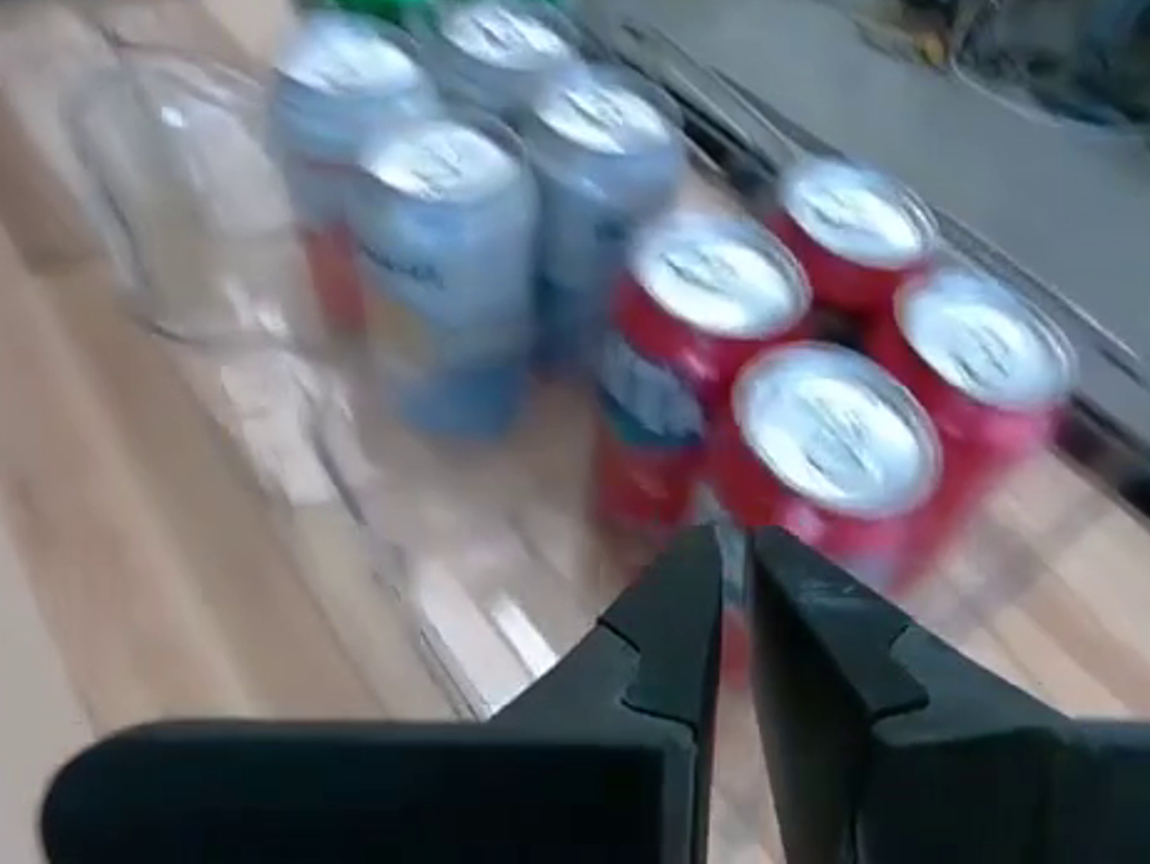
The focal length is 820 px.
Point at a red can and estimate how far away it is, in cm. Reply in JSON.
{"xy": [715, 292], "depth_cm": 25.5}
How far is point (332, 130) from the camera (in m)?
0.303
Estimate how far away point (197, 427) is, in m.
0.350
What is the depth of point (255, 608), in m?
0.302
